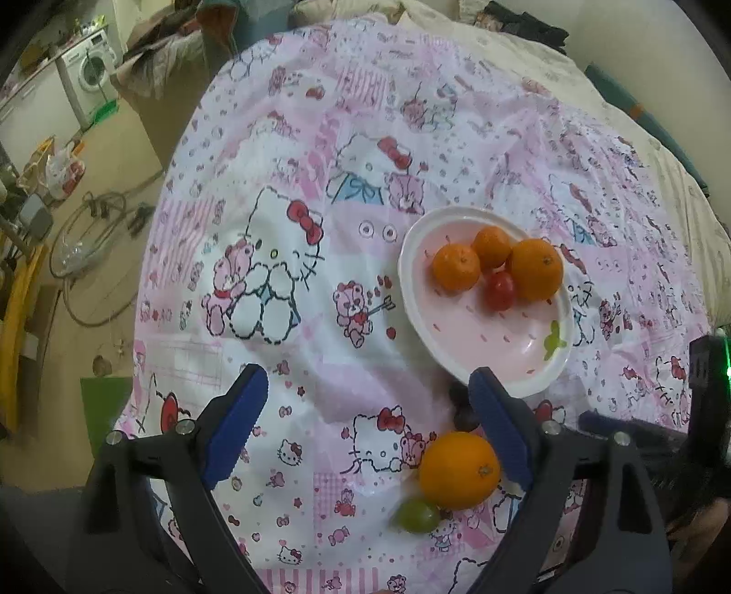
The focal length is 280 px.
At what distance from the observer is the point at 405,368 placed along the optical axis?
8.33 inches

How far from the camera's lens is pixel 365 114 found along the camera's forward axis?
354mm

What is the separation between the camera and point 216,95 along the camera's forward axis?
0.826 feet

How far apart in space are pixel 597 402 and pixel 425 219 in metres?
0.271

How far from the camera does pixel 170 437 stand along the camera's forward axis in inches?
2.42

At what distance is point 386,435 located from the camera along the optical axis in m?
0.193

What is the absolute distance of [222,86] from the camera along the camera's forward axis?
25.3cm

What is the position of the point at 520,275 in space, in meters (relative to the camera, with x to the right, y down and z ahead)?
(0.148, -0.018, 0.244)

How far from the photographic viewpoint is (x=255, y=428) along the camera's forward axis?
168mm

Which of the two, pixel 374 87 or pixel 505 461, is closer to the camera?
pixel 505 461

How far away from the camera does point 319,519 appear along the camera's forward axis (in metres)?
0.146

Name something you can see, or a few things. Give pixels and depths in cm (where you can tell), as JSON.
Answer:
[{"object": "green grape", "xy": [417, 515], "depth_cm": 15.1}, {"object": "dark grape", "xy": [462, 413], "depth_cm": 20.1}, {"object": "washing machine", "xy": [89, 68]}, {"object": "red tomato", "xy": [499, 291], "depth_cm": 24.3}, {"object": "pink cartoon-print cloth", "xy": [319, 182], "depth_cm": 27.1}, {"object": "pink plate", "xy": [462, 347], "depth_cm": 23.1}]

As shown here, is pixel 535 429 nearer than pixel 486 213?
Yes

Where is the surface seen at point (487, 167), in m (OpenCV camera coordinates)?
(0.157, -0.165, 0.318)

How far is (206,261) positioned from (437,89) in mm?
444

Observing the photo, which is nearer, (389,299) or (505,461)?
(505,461)

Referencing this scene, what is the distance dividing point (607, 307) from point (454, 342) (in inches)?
9.41

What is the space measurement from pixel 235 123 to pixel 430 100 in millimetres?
303
